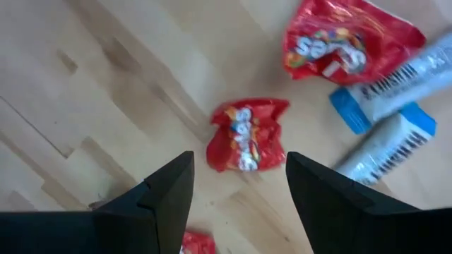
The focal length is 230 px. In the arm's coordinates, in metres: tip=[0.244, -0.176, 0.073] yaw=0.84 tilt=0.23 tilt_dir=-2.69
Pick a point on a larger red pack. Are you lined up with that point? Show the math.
Larger red pack: pixel (347, 42)
Where the gripper would land: (257, 128)
Error right in the image ≈ 0.053 m
Error up in the image ≈ 0.059 m
Image right, in the arm's axes = (cos(yaw), sin(yaw)) = (cos(0.84), sin(0.84)) = (0.667, 0.745)
Image up, in the arm's axes = (-sin(yaw), cos(yaw)) = (-0.745, 0.667)
Move = error right · image right + error up · image up = 0.053 · (0.667, 0.745) + 0.059 · (-0.745, 0.667) = (-0.009, 0.079) m
Target = tip + move = (0.244, -0.176) + (-0.009, 0.079) = (0.235, -0.097) m
Length of the move = √((-0.009)² + 0.079²) = 0.080 m
Lined up (within 0.02 m)? 0.080 ≥ 0.02, so no
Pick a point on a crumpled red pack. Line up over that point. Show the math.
Crumpled red pack: pixel (246, 133)
Where the gripper would land: (257, 128)
Error right in the image ≈ -0.007 m
Error up in the image ≈ -0.002 m
Image right, in the arm's axes = (cos(yaw), sin(yaw)) = (cos(0.84), sin(0.84)) = (0.667, 0.745)
Image up, in the arm's axes = (-sin(yaw), cos(yaw)) = (-0.745, 0.667)
Move = error right · image right + error up · image up = -0.007 · (0.667, 0.745) + (-0.002) · (-0.745, 0.667) = (-0.003, -0.007) m
Target = tip + move = (0.244, -0.176) + (-0.003, -0.007) = (0.241, -0.183) m
Length of the move = √((-0.003)² + (-0.007)²) = 0.008 m
Lined up already (within 0.02 m)? 0.008 < 0.02, so yes
